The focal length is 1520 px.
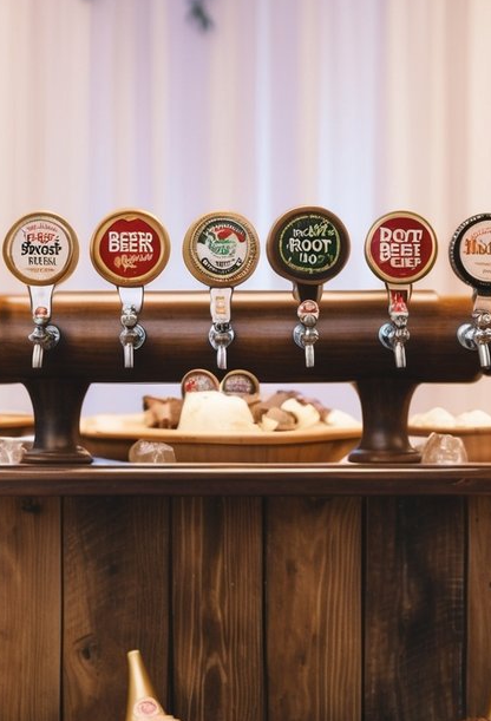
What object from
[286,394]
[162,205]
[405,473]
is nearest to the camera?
[405,473]

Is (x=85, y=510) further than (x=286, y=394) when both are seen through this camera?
No

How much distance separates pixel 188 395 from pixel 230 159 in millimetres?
2297

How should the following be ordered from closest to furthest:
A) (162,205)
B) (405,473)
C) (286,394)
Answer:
(405,473), (286,394), (162,205)

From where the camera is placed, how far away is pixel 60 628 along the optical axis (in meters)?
1.88

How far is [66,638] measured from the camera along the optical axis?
6.17 feet

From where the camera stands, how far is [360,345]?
76.7 inches

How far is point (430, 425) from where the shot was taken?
221 cm

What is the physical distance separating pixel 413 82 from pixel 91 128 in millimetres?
933

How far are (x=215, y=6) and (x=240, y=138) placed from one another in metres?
0.38

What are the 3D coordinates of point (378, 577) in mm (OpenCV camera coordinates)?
(165, 270, 1893)

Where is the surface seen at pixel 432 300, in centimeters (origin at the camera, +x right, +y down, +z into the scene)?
(24, -8, 197)

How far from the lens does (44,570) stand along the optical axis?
1880 millimetres

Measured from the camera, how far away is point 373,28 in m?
4.38

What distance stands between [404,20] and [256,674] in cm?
286

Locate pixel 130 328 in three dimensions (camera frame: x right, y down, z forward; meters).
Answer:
(-0.15, -0.04, 1.93)

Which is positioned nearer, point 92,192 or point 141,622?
point 141,622

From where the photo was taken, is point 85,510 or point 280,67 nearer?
point 85,510

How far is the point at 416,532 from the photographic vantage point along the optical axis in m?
1.90

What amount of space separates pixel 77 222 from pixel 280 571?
8.53 ft

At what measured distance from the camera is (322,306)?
196cm

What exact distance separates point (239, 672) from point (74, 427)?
15.0 inches

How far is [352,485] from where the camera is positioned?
1859 millimetres
